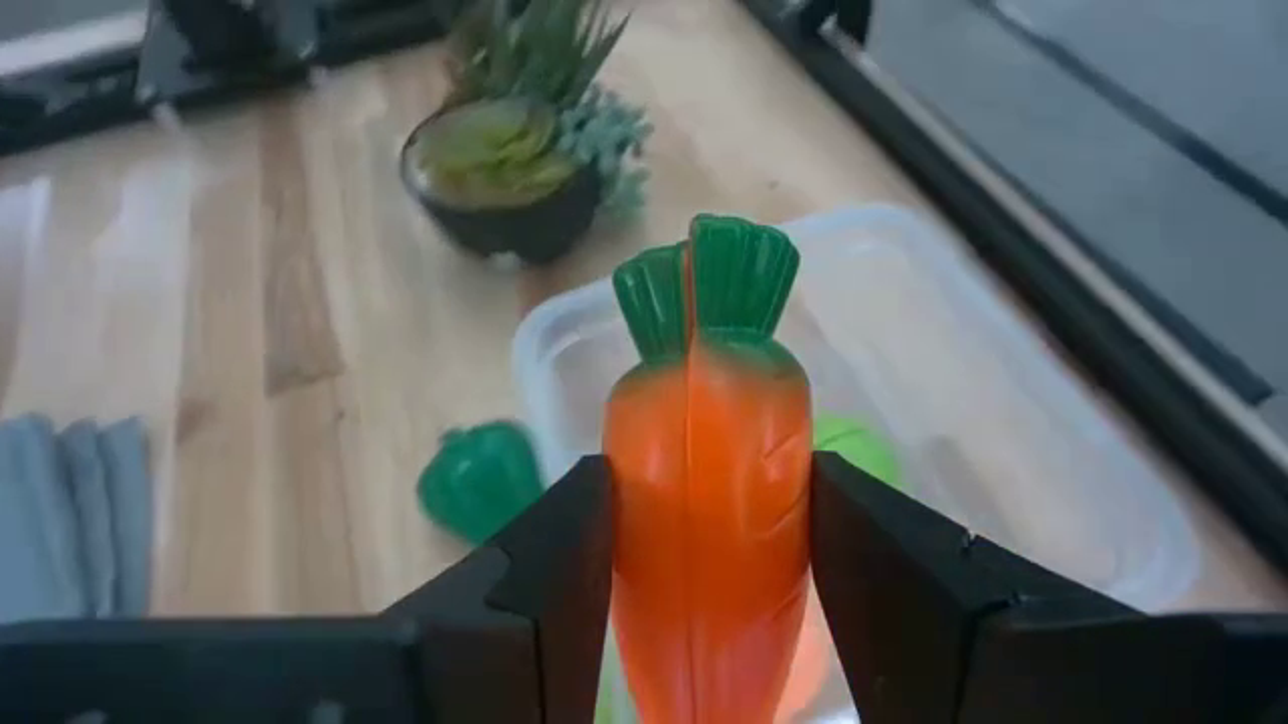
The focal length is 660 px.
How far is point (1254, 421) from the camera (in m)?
0.26
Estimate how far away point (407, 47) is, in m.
0.50
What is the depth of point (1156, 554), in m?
0.18
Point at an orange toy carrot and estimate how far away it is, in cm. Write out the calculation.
Pixel: (709, 409)
Opposite edges: (612, 469), (808, 469)
Size in pixels = 808 − 612 = 196 px
True size ≈ 2.9 cm
Depth = focal length × true size ÷ size in pixels = 660 × 2.9 ÷ 196 = 9.8 cm
